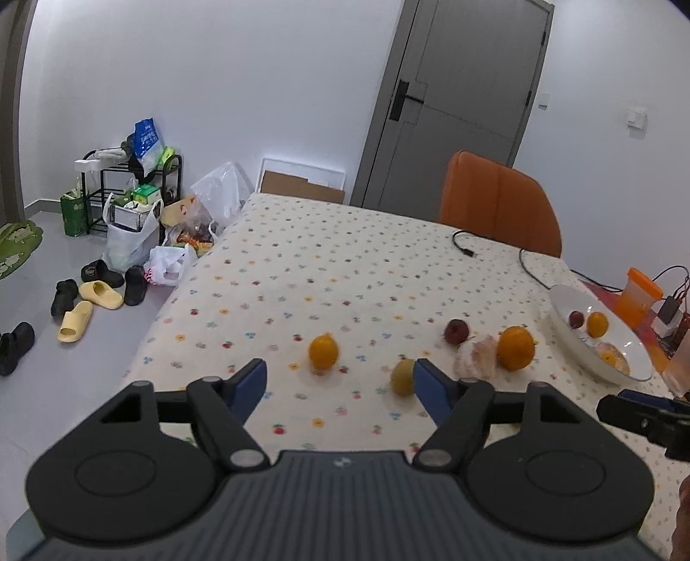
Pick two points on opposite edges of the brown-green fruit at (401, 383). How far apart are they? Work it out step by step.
Actual span: about 2.9 cm
Endpoints: (401, 397), (402, 359)
Span in the image = sqrt((402 - 401)^2 + (397 - 359)^2) = 38 px
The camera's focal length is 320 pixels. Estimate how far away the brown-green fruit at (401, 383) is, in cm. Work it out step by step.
Distance from the camera = focal length * actual span / span in the image = 320 * 2.9 / 38 = 24.4 cm
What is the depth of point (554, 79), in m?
1.208
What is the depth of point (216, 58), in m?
1.293
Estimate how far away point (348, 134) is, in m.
1.588
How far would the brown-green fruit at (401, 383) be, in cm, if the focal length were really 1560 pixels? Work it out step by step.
Distance from the camera = focal length * actual span / span in the image = 1560 * 2.9 / 38 = 119.1 cm
